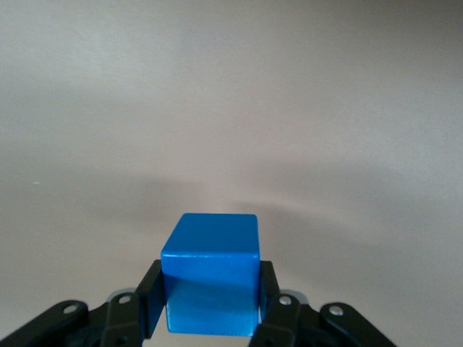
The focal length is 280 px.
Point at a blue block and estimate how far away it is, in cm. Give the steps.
Position in the image: (211, 282)
Endpoints: (162, 273), (258, 275)
Size in the image = √((258 − 162)² + (275 − 273)²) = 96 px
Actual size ≈ 4.8 cm
Distance = focal length × actual size / size in the image = 280 × 4.8 / 96 = 14.0 cm
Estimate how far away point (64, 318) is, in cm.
10.2
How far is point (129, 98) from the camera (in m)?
0.265
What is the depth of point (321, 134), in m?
0.264
